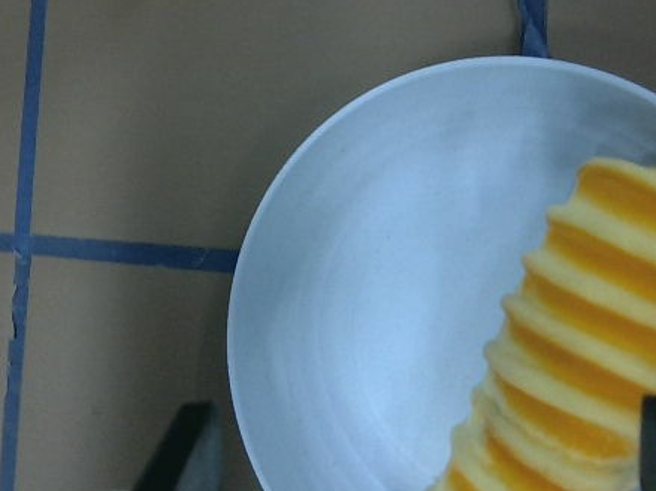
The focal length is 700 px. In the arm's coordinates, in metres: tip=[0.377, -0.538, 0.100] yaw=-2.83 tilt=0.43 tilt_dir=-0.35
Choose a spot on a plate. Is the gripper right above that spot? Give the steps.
Plate: pixel (389, 238)
Where the gripper would land: (482, 371)
Gap right in the image ≈ -0.042 m
Gap up in the image ≈ 0.045 m
Image right, in the arm's axes = (cos(yaw), sin(yaw)) = (cos(-2.83), sin(-2.83)) = (-0.952, -0.307)
Image up, in the arm's axes = (-sin(yaw), cos(yaw)) = (0.307, -0.952)
Move = gap right · image right + gap up · image up = -0.042 · (-0.952, -0.307) + 0.045 · (0.307, -0.952) = (0.054, -0.030) m
New position = tip + move = (0.377, -0.538) + (0.054, -0.030) = (0.431, -0.568) m
Length of the move = √(0.054² + (-0.030)²) = 0.062 m
Lined up (within 0.02 m)? 0.062 ≥ 0.02, so no
